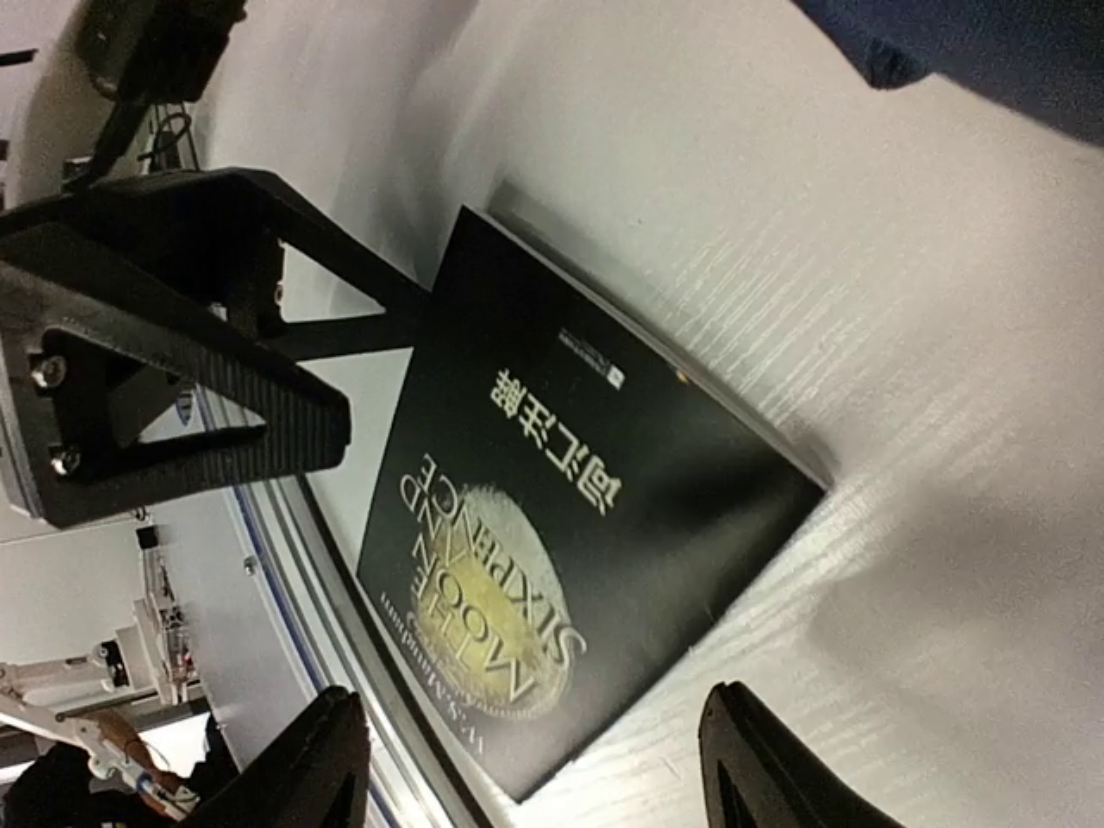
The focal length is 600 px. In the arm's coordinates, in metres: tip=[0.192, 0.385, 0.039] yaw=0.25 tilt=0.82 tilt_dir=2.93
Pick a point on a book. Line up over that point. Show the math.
Book: at (570, 535)
Where the gripper would land: (669, 636)
Gap right in the image ≈ -0.028 m
Gap up in the image ≈ 0.017 m
Image right, in the arm's axes = (cos(yaw), sin(yaw)) = (cos(0.25), sin(0.25)) = (0.969, 0.247)
Image up, in the arm's axes = (-sin(yaw), cos(yaw)) = (-0.247, 0.969)
Move = gap right × image right + gap up × image up = -0.028 × (0.969, 0.247) + 0.017 × (-0.247, 0.969) = (-0.031, 0.010) m
New position = tip + move = (0.192, 0.385) + (-0.031, 0.010) = (0.161, 0.395) m
Length of the move = √((-0.031)² + 0.010²) = 0.033 m
Already lined up (within 0.02 m)? 0.033 ≥ 0.02, so no
